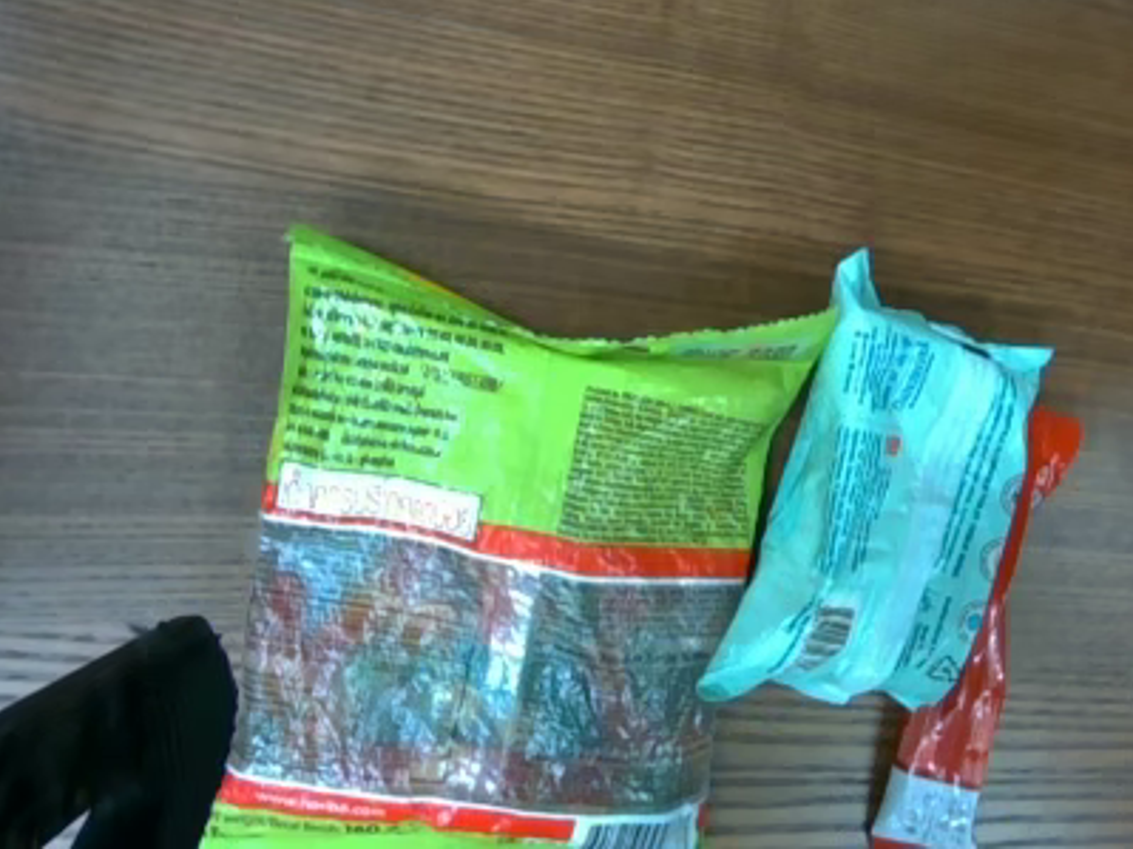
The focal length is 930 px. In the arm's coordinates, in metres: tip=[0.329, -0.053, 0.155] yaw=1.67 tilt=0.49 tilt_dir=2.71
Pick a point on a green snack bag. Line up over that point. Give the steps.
Green snack bag: at (512, 475)
Where the gripper would land: (543, 455)
Gap right in the image ≈ -0.008 m
Gap up in the image ≈ -0.005 m
Image right, in the arm's axes = (cos(yaw), sin(yaw)) = (cos(1.67), sin(1.67)) = (-0.099, 0.995)
Image up, in the arm's axes = (-sin(yaw), cos(yaw)) = (-0.995, -0.099)
Move = gap right × image right + gap up × image up = -0.008 × (-0.099, 0.995) + (-0.005) × (-0.995, -0.099) = (0.006, -0.007) m
New position = tip + move = (0.329, -0.053) + (0.006, -0.007) = (0.335, -0.060) m
Distance to move = √(0.006² + (-0.007)²) = 0.009 m
Lined up to begin with (within 0.02 m)? 0.009 < 0.02, so yes
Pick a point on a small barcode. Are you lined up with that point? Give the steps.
Small barcode: at (836, 620)
Where the gripper would land: (543, 455)
Gap right in the image ≈ 0.077 m
Gap up in the image ≈ -0.046 m
Image right, in the arm's axes = (cos(yaw), sin(yaw)) = (cos(1.67), sin(1.67)) = (-0.099, 0.995)
Image up, in the arm's axes = (-sin(yaw), cos(yaw)) = (-0.995, -0.099)
Move = gap right × image right + gap up × image up = 0.077 × (-0.099, 0.995) + (-0.046) × (-0.995, -0.099) = (0.038, 0.081) m
New position = tip + move = (0.329, -0.053) + (0.038, 0.081) = (0.367, 0.028) m
Distance to move = √(0.038² + 0.081²) = 0.089 m
Lined up (within 0.02 m)? 0.089 ≥ 0.02, so no
